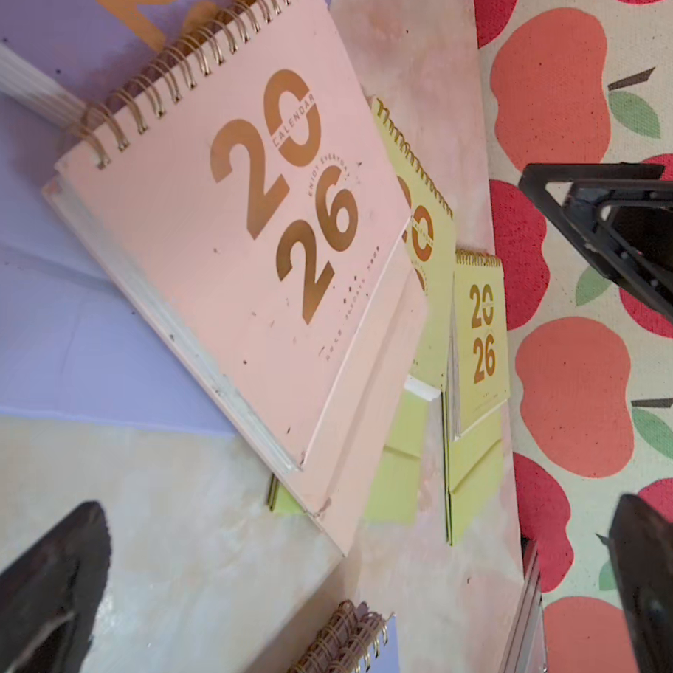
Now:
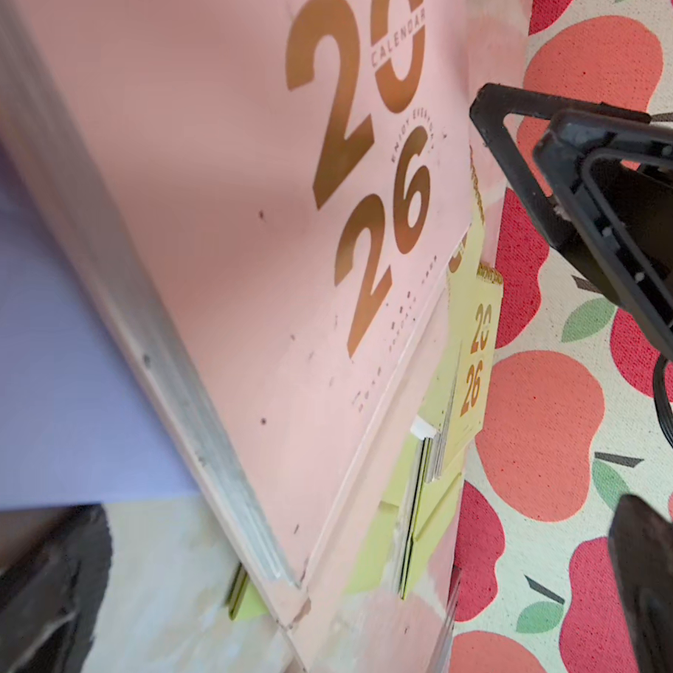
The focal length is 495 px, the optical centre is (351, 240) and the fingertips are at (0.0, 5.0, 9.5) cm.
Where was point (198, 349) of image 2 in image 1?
[197, 327]
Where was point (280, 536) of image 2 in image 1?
[277, 435]
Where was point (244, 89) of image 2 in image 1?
[192, 192]
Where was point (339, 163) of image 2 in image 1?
[263, 210]
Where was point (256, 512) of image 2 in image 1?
[256, 418]
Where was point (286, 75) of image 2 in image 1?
[213, 176]
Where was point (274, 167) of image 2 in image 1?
[217, 225]
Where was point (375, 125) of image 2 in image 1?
[288, 179]
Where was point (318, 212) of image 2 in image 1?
[254, 241]
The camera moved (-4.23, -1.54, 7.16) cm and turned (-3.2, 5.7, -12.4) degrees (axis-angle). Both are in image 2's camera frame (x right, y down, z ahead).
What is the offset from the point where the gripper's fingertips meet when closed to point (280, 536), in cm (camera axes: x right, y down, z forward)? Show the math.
Match in image 1: (277, 435)
Lens distortion: small
With the camera's turn undone = (277, 435) rotated by (3.2, -5.7, 12.4) degrees = (190, 382)
Disparity in y = 382 - 536 = -154 px
Pixels from centre = 382 - 240 = 142 px
Depth = (focal length · move down - pixels from centre · move ahead) / disparity = (495 · (-1.54) - 142 · 7.16) / (-154) = (-762.3 - 1016.72) / (-154) = -1779.02 / (-154) = 11.6 cm
Right of the camera ≈ -1.7 cm
Down from the camera ≈ 6.5 cm
From the fingertips = (right, down, depth) - fingertips = (-1.7, 6.5, 11.6) - (0.0, 5.0, 9.5) = (-1.7, 1.5, 2.1) cm
Between the fingers? no
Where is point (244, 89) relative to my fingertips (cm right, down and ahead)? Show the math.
Match in image 1: (192, 192)
Lens distortion: small
With the camera's turn undone = (192, 192) rotated by (3.2, -5.7, 12.4) degrees = (152, 122)
Disparity in x = 152 - 244 = -92 px
Pixels from centre = 152 - 351 = -199 px
Depth = (focal length · move right - pixels from centre · move ahead) / disparity = (495 · (-4.23) - (-199) · 7.16) / (-92) = (-2093.85 - (-1424.84)) / (-92) = -669.01 / (-92) = 7.3 cm
Right of the camera = (x - centre x) · depth / focal length = (244 - 351) · 7.3 / 495 = -1.6 cm
Down from the camera = (y - centre y) · depth / focal length = (89 - 240) · 7.3 / 495 = -2.2 cm
From the fingertips = (right, down, depth) - fingertips = (-1.6, -2.2, 7.3) - (0.0, 5.0, 9.5) = (-1.6, -7.2, -2.2) cm
Between the fingers? no
